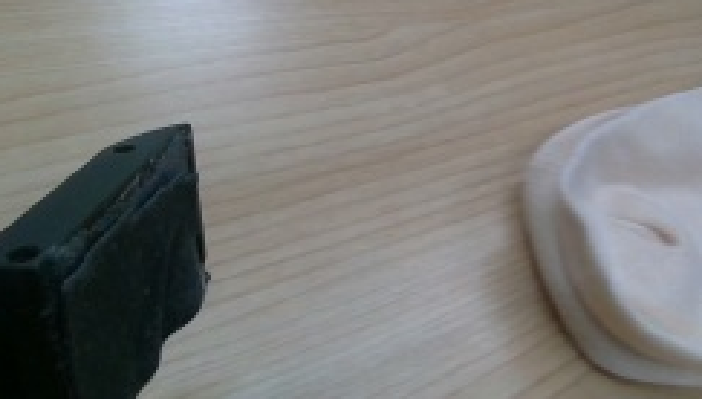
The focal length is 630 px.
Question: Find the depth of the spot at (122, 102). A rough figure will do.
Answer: Estimated at 17 cm.

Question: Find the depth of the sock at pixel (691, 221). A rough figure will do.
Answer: Estimated at 17 cm.

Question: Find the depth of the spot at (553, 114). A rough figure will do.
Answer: Estimated at 20 cm.

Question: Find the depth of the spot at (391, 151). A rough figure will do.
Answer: Estimated at 17 cm.

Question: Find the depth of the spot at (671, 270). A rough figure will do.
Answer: Estimated at 15 cm.

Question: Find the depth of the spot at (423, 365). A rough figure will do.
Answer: Estimated at 14 cm.

